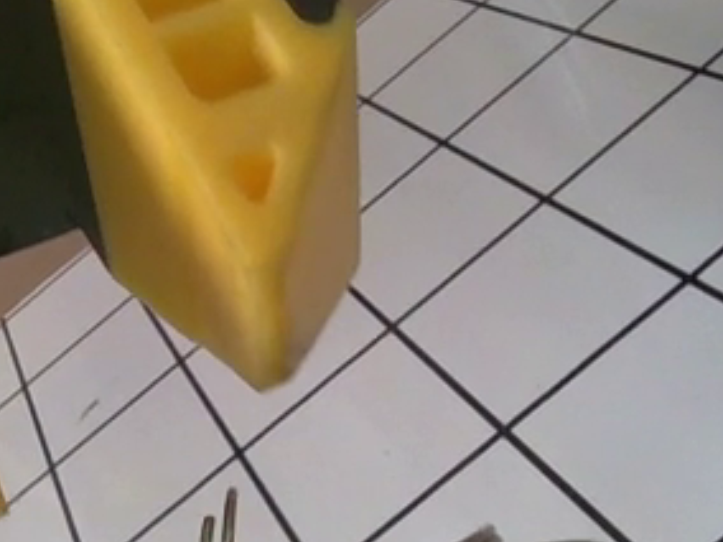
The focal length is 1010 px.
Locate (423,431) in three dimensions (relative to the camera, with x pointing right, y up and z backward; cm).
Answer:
(2.7, -7.2, -45.9)

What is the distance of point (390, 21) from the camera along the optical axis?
0.75 m

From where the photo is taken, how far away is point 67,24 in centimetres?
11.9

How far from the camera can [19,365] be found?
2.225ft

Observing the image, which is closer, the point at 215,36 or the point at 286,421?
the point at 215,36

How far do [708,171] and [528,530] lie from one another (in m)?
0.19

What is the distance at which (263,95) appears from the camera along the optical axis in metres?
0.10

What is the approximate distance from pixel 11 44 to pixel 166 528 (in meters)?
0.39

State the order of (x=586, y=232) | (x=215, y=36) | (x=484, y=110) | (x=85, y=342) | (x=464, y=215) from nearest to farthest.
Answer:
(x=215, y=36), (x=586, y=232), (x=464, y=215), (x=484, y=110), (x=85, y=342)

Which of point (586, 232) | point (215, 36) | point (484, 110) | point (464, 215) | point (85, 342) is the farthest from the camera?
point (85, 342)

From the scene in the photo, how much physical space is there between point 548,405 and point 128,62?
14.03 inches

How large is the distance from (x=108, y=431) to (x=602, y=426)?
0.29 meters

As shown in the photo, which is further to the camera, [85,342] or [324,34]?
[85,342]

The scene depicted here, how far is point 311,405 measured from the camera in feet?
1.66

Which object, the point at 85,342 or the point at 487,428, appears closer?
the point at 487,428

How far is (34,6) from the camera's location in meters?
0.13

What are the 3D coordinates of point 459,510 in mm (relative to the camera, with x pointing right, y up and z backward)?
(39, -98, -419)

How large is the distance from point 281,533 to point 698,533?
7.00 inches

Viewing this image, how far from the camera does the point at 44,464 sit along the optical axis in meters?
0.58

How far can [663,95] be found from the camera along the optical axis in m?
0.54

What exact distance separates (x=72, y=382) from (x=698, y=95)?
1.296ft

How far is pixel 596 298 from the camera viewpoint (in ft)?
1.53

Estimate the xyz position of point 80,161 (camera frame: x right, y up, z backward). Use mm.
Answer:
(-41, 16, -143)
